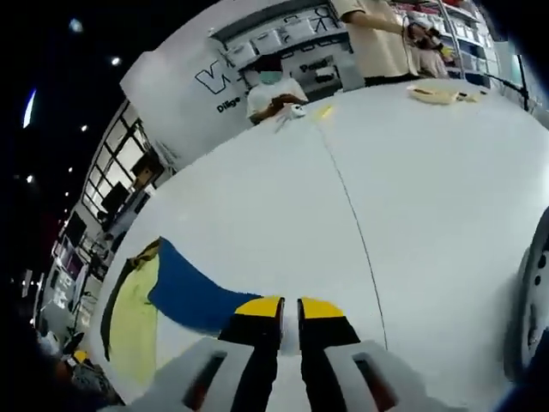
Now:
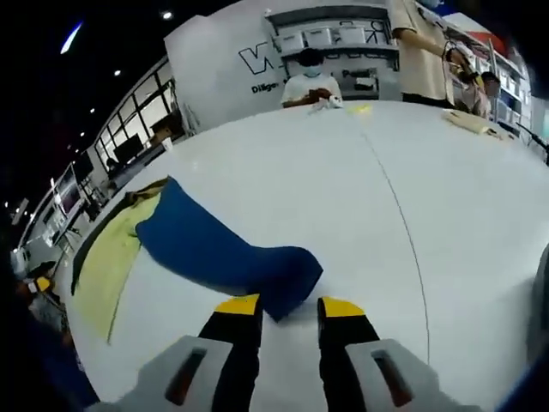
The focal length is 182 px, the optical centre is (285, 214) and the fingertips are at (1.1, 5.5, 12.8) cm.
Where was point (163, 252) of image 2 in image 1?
[177, 312]
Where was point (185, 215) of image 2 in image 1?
[184, 275]
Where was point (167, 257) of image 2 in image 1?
[181, 316]
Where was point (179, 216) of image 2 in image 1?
[179, 277]
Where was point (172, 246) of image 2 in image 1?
[182, 305]
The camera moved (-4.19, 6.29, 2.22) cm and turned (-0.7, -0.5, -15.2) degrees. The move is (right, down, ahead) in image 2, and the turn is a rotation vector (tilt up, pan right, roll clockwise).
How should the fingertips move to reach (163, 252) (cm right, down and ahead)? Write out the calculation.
Match in image 1: (177, 312)
Lens distortion: too large to triangulate
Estimated depth ≈ 20.3 cm
Right of the camera ≈ -16.7 cm
Down from the camera ≈ 5.2 cm
Offset = (right, down, depth) − fingertips = (-16.7, 5.2, 20.3) − (1.1, 5.5, 12.8) = (-17.8, -0.3, 7.5) cm
Between the fingers? no
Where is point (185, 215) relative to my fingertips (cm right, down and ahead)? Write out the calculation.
Match in image 1: (184, 275)
Lens distortion: too large to triangulate
Estimated depth ≈ 25.9 cm
Right of the camera ≈ -16.0 cm
Down from the camera ≈ 0.2 cm
Offset = (right, down, depth) − fingertips = (-16.0, 0.2, 25.9) − (1.1, 5.5, 12.8) = (-17.1, -5.3, 13.1) cm
Between the fingers? no
